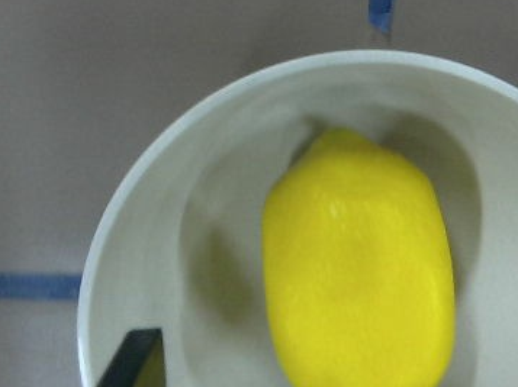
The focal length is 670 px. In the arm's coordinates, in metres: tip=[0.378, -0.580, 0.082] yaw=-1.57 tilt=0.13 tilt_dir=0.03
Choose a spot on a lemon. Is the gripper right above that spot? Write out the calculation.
Lemon: at (359, 277)
Spot straight below the gripper: (358, 307)
Gap right in the image ≈ 0.000 m
Gap up in the image ≈ 0.009 m
Image right, in the arm's axes = (cos(yaw), sin(yaw)) = (cos(-1.57), sin(-1.57)) = (0.001, -1.000)
Image up, in the arm's axes = (-sin(yaw), cos(yaw)) = (1.000, 0.001)
Move = gap right × image right + gap up × image up = 0.000 × (0.001, -1.000) + 0.009 × (1.000, 0.001) = (0.009, 0.000) m
New position = tip + move = (0.378, -0.580) + (0.009, 0.000) = (0.387, -0.580) m
Length of the move = √(0.009² + 0.000²) = 0.009 m
Lined up (within 0.02 m)? 0.009 < 0.02, so yes
